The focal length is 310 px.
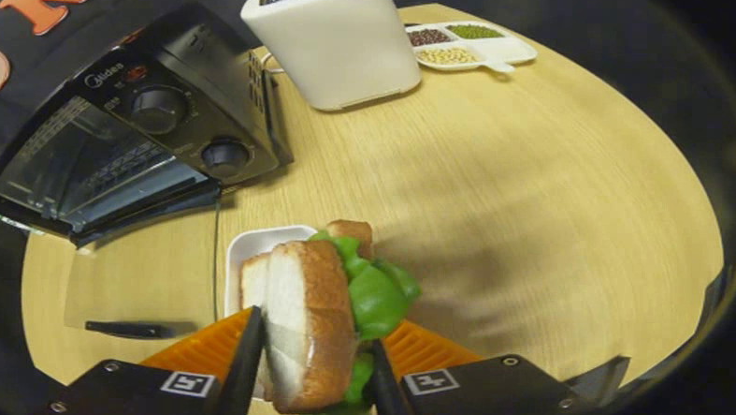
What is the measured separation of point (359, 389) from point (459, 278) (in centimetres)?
13.0

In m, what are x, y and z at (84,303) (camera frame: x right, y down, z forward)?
(-0.391, 0.163, 0.273)

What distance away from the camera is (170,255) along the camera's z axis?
0.26 meters

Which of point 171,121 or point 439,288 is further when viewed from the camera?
point 439,288

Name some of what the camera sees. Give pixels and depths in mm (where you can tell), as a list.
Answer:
- divided dish [471, 51]
- toaster oven [125, 140]
- white toaster [336, 41]: 216 mm
- small white plate [256, 244]: 206 mm
- sandwich [312, 318]: 98 mm

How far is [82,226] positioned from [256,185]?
0.28 m

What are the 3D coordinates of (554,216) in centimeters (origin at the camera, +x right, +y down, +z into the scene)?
(14.4, 0.8, 20.3)

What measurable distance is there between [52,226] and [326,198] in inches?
14.92

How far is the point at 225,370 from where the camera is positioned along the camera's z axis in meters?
0.08

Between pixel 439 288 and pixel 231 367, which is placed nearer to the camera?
pixel 231 367

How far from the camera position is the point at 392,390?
7.5cm

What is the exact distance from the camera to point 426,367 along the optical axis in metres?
0.09

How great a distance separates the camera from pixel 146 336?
22.9cm

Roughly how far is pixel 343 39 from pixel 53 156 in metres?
0.42

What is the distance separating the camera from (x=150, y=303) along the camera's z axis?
0.25 meters

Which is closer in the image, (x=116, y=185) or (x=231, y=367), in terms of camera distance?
(x=231, y=367)

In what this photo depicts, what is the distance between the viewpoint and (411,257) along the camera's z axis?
8.55 inches

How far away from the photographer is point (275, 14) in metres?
0.18
